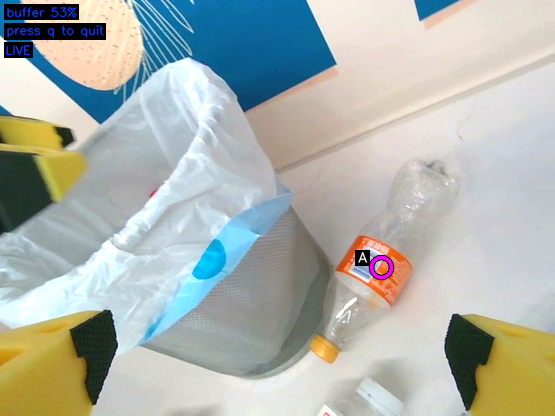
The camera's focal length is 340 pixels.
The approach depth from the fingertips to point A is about 21.4 cm.
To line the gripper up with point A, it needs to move 10.4 cm to the right.
